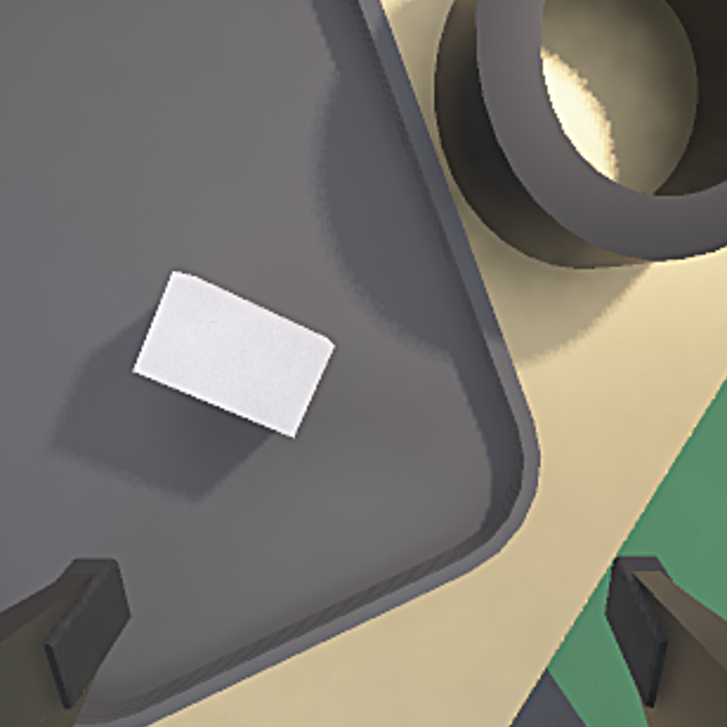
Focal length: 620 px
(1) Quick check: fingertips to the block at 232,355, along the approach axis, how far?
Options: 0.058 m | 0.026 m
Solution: 0.058 m
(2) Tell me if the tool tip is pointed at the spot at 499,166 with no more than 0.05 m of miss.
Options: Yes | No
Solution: No
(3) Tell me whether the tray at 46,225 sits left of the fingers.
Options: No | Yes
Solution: Yes
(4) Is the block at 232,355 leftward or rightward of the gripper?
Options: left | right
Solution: left
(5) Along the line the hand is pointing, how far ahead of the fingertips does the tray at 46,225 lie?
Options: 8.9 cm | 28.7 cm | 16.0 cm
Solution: 8.9 cm
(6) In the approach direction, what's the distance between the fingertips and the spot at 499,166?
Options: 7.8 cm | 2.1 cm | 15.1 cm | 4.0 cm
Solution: 7.8 cm
